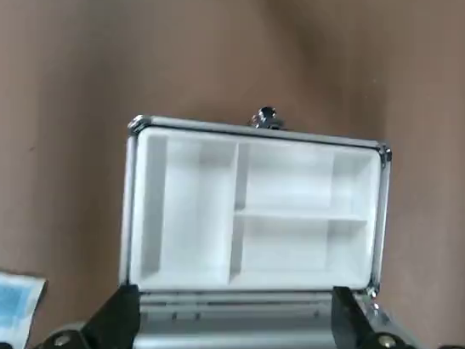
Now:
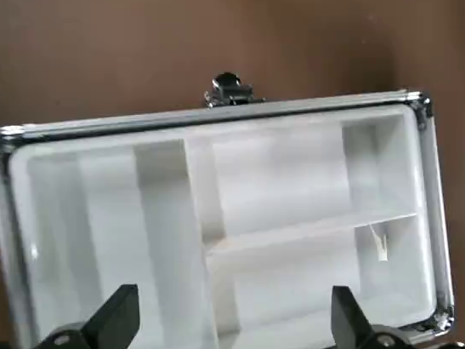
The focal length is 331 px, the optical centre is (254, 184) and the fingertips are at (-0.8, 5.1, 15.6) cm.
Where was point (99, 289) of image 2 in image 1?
[162, 222]
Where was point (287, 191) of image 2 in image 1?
[291, 188]
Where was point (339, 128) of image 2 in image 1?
[332, 156]
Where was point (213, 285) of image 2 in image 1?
[234, 237]
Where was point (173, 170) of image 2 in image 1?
[221, 159]
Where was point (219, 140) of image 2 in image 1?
[256, 148]
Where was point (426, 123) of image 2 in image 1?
[385, 164]
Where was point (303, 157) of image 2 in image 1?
[306, 169]
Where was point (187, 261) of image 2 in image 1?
[218, 218]
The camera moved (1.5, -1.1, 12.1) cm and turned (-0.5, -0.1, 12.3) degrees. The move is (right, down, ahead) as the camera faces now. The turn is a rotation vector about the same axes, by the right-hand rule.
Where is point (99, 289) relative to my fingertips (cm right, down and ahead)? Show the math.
Match in image 1: (162, 222)
Lens distortion: small
Without the rotation = (162, 222) rotated by (0.5, 0.1, -12.3) degrees = (173, 238)
Parallax in x = 173 − 99 = 74 px
Pixels from centre = 173 − 254 = -81 px
Depth = (focal length × move right − pixels from centre × move ahead) / parallax = (331 × 1.5 − (-81) × 12.1) / 74 = (496.5 − (-980.1)) / 74 = 1476.6 / 74 = 20.0 cm
Right of the camera = (x − centre x) × depth / focal length = (99 − 254) × 20.0 / 331 = -9.4 cm
Down from the camera = (y − centre y) × depth / focal length = (289 − 184) × 20.0 / 331 = 6.3 cm
From the fingertips = (right, down, depth) − fingertips = (-9.4, 6.3, 20.0) − (-0.8, 5.1, 15.6) = (-8.6, 1.2, 4.4) cm
Is that point where the fingertips would close? no
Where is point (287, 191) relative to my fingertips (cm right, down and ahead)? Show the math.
Match in image 1: (291, 188)
Lens distortion: small, but there's too little parallax to triangulate reliably
Estimated depth ≈ 22.3 cm
Right of the camera = (x − centre x) × depth / focal length = (287 − 254) × 22.3 / 331 = 2.2 cm
Down from the camera = (y − centre y) × depth / focal length = (191 − 184) × 22.3 / 331 = 0.5 cm
From the fingertips = (right, down, depth) − fingertips = (2.2, 0.5, 22.3) − (-0.8, 5.1, 15.6) = (3.0, -4.6, 6.7) cm
Is that point where the fingertips would close? no
